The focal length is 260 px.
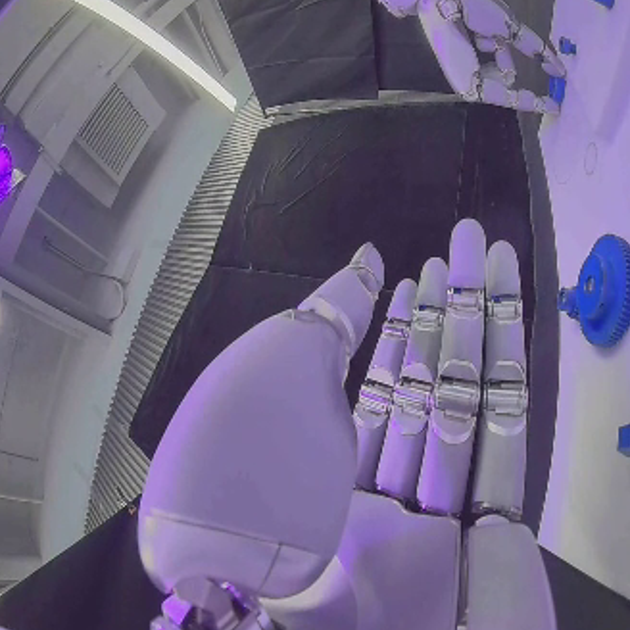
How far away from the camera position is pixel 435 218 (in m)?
0.773

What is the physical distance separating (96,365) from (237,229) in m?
1.202

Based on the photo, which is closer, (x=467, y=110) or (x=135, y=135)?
(x=467, y=110)

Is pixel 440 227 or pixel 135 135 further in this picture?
pixel 135 135

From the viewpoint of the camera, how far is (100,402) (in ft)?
4.018

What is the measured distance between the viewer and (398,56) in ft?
2.909

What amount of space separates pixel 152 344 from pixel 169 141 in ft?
5.290

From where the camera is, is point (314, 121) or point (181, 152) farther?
point (181, 152)

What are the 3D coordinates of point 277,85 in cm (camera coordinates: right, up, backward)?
(-19.6, 94.9, -114.7)

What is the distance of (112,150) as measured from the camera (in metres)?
1.495

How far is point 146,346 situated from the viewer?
1214mm

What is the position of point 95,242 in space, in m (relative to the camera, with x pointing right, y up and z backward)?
(-1.693, 0.473, -1.568)

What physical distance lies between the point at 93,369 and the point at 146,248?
734 millimetres

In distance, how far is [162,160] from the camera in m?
1.863

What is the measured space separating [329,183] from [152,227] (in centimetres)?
133.9

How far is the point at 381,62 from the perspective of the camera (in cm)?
93.7

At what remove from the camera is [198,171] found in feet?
5.134
